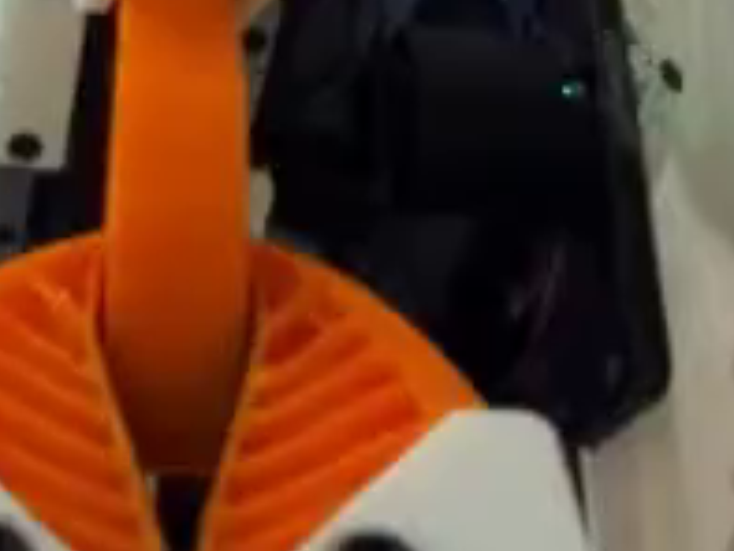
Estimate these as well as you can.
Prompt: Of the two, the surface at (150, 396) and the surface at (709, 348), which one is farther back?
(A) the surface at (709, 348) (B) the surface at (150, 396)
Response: A

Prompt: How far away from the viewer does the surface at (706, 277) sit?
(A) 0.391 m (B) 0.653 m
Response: A

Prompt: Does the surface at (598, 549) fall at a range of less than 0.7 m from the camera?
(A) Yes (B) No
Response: A

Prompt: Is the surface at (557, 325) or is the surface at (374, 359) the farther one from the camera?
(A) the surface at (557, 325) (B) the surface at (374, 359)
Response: A

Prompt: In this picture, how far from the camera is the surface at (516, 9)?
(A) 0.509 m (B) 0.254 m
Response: A

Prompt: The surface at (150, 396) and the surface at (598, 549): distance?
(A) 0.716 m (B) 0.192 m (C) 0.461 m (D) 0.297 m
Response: D

